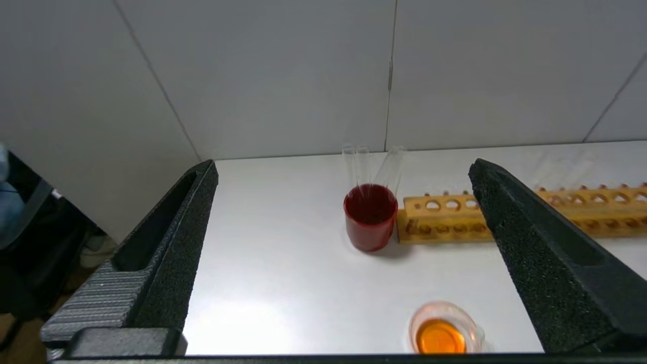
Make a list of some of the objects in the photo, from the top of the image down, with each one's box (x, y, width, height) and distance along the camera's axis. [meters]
1. clear test tube: [342, 145, 15, 49], 0.693 m
2. clear test tube: [355, 145, 16, 52], 0.669 m
3. clear test tube: [373, 146, 33, 50], 0.645 m
4. yellow test tube rack: [396, 183, 251, 61], 0.463 m
5. red cup: [344, 184, 54, 68], 0.546 m

